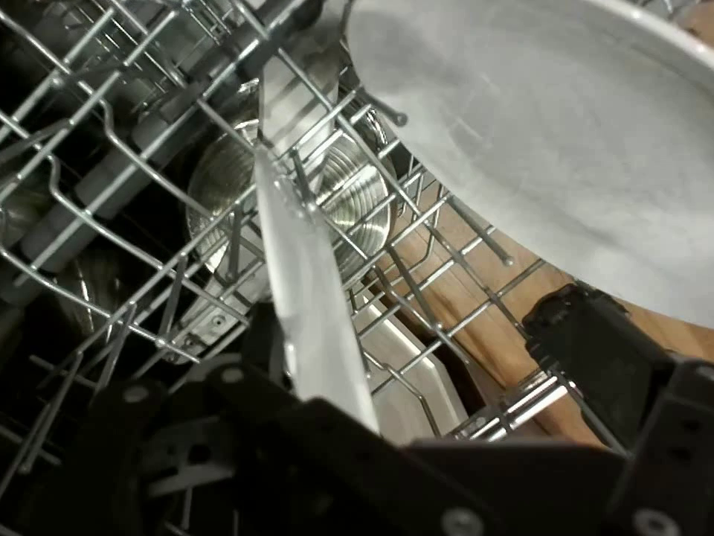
Input: What's the camera depth reading for the point at (581,157), in mm? A rough figure will do.
Output: 202
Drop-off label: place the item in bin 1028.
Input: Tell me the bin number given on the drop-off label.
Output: The label gives bin 1028.
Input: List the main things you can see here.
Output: Wire rack, large pale plate, knife-like blade, round ridged metal item, wooden surface, black gripper parts
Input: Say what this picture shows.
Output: A close-up view from a gripper shows a wire dishwasher rack with a large pale plate, a long blade-like utensil and other items in and below it.
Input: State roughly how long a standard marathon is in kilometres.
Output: A standard marathon is about 42.2 kilometres long.
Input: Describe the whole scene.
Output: The camera looks down through the metal wires of what looks like a dishwasher rack, with a big pale round dish at the upper right and a long, pale blade-like object near the middle. A shiny, ridged round item sits below the wires, and a wood-toned surface shows on the right. Dark gripper parts fill the bottom of the view, and the left side is in shadow.
